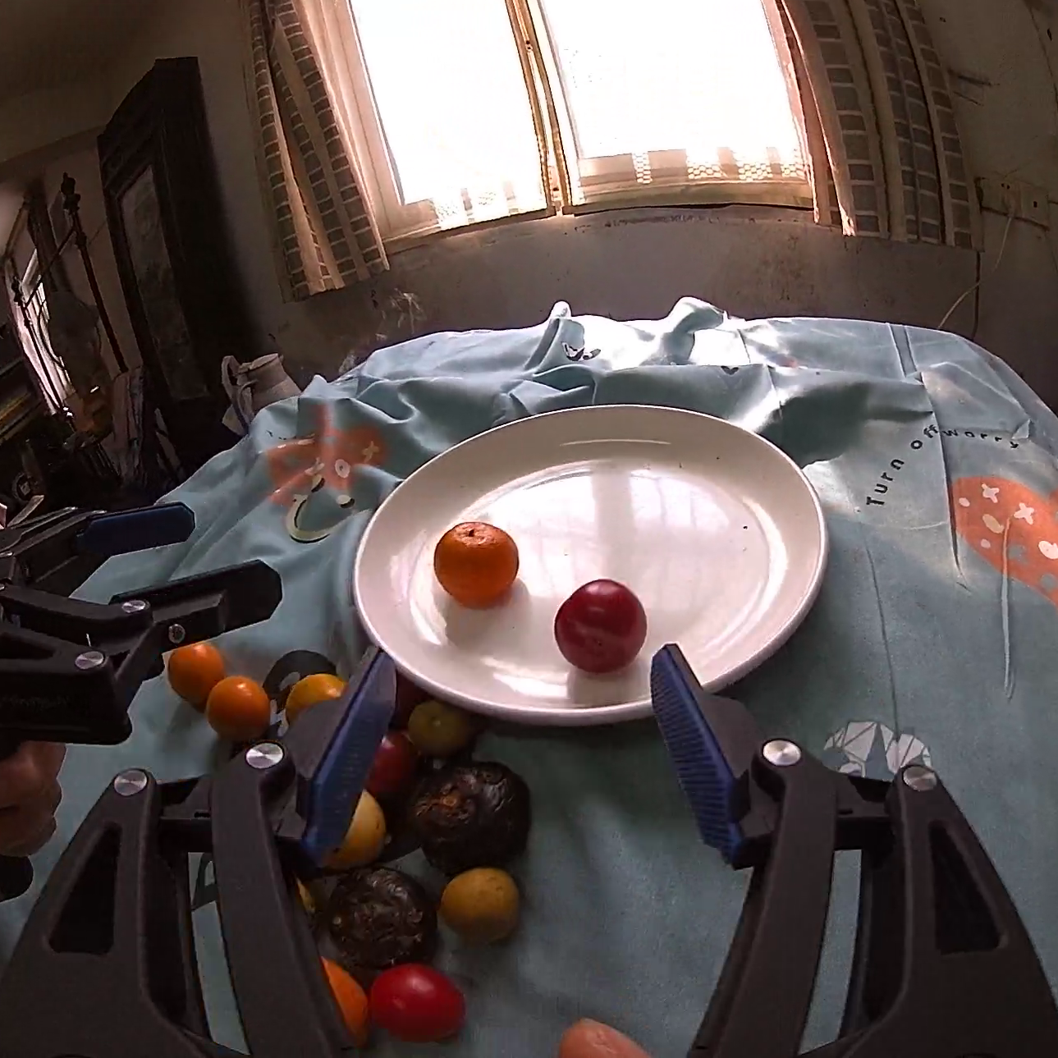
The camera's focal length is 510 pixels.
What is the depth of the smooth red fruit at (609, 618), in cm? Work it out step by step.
Physical size ≈ 3.7 cm
Opposite edges: (568, 660), (633, 595)
Apparent size = √((633 - 568)² + (660 - 595)²) = 92 px
Distance = focal length · physical size / apparent size = 510 · 3.7 / 92 = 20.5 cm
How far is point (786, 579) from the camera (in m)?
0.215
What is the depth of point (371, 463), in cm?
42.0
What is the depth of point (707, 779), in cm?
7.6
